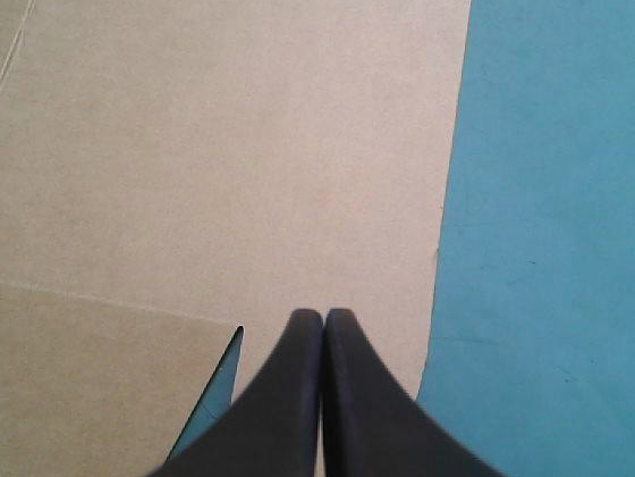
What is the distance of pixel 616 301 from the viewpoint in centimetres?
31.6

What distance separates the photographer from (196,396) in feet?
0.994

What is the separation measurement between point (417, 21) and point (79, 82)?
0.217 metres

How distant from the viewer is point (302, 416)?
0.081 metres

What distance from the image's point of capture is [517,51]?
1.151 ft

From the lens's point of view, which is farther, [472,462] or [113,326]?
[113,326]

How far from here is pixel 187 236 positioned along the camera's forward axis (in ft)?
1.061

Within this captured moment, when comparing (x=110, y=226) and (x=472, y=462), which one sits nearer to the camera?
(x=472, y=462)

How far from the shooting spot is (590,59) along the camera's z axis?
35.0 cm

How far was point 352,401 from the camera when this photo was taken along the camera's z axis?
85 millimetres

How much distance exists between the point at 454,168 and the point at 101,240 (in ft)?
0.689

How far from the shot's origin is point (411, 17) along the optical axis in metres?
0.356

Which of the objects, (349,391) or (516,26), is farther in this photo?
(516,26)

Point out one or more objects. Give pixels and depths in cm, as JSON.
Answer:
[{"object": "box", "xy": [205, 126], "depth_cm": 33.9}]

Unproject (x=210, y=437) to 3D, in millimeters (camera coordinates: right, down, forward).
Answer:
(-14, 26, 74)

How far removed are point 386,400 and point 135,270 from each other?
259mm

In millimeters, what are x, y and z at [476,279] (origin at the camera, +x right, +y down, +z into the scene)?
(90, 23, 318)

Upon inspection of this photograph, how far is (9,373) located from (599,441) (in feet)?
1.019
